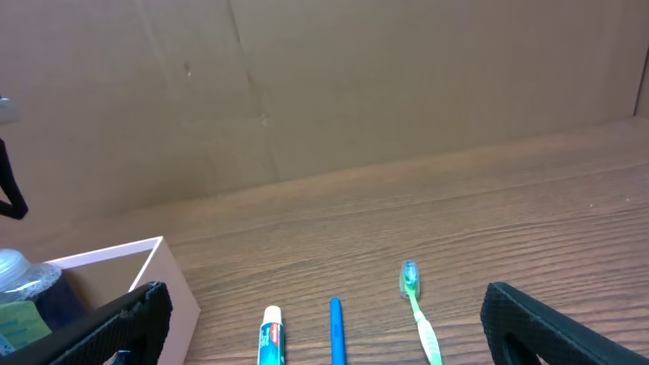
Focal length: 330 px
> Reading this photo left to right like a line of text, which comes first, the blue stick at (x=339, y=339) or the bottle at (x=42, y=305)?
the bottle
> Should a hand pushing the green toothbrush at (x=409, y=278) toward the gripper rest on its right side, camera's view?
yes
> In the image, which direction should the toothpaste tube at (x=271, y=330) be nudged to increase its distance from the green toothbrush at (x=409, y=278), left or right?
left
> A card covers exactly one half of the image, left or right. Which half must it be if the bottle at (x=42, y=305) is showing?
right
